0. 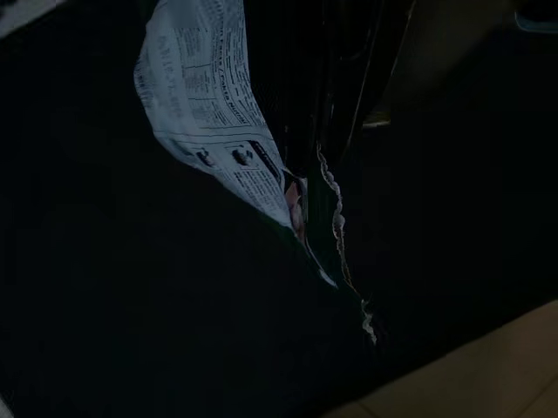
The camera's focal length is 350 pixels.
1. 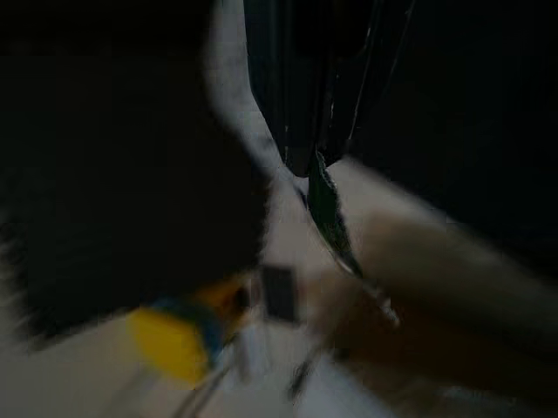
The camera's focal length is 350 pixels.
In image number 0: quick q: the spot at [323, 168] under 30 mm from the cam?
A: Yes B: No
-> B
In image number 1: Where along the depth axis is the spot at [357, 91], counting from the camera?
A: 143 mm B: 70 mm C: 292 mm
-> B
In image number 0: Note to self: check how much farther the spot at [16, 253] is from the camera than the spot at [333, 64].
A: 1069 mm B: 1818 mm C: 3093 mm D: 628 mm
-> D
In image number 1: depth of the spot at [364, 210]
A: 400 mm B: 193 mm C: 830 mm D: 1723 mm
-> C
